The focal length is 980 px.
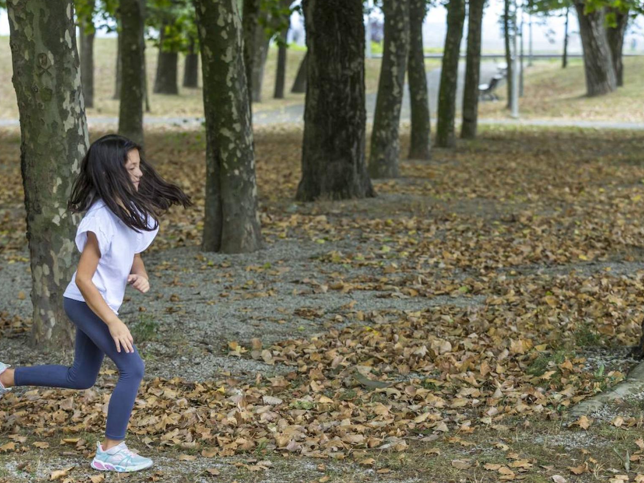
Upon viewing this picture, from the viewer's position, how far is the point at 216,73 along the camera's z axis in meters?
9.84

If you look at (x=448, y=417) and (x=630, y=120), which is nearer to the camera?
(x=448, y=417)

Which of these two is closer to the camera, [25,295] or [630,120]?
[25,295]

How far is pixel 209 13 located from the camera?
383 inches

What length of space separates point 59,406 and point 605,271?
18.7 feet

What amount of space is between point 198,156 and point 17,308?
40.4ft

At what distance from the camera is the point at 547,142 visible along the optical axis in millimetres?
24120

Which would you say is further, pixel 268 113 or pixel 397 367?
pixel 268 113

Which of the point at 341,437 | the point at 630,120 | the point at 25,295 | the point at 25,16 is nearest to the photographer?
the point at 341,437

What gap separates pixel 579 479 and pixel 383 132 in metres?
11.4

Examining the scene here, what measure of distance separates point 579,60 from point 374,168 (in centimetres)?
4262

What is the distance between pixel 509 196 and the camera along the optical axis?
14757mm

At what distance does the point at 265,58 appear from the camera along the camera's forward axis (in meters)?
41.6

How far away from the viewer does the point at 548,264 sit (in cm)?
1014

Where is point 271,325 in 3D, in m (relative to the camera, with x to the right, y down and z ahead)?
(-0.42, 0.70, 8.04)

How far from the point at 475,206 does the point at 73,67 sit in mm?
7955

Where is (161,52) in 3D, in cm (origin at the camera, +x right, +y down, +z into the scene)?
(-659, -775, 3980)

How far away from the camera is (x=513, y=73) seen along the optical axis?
3331 cm

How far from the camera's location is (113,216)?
186 inches

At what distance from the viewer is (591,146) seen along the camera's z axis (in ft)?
75.5

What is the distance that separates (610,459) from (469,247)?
5.93 metres

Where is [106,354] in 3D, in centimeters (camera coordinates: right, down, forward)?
(-107, 56, 482)

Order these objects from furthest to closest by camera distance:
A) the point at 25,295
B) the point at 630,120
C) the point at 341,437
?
the point at 630,120 > the point at 25,295 > the point at 341,437
